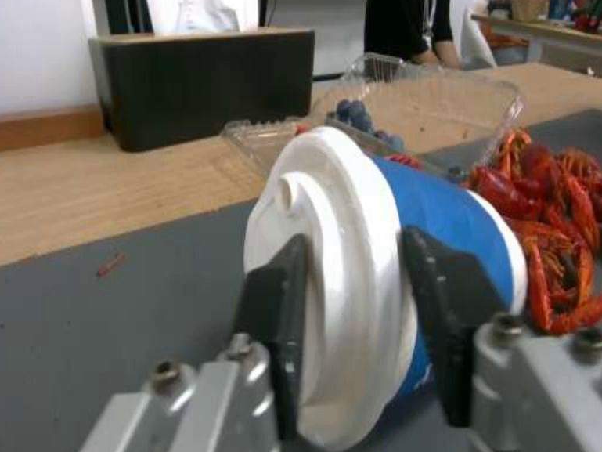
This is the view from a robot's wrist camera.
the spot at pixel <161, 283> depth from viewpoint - 230 mm
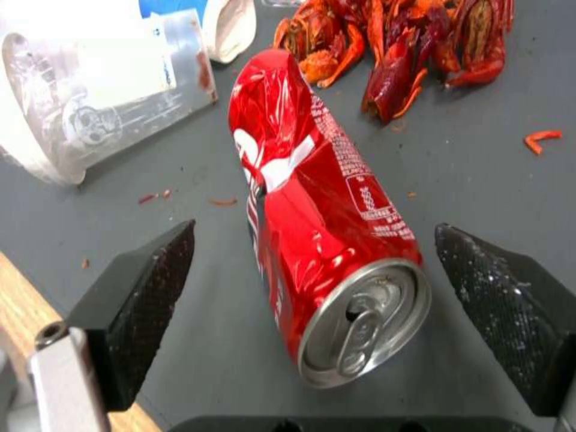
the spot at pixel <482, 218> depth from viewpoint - 154 mm
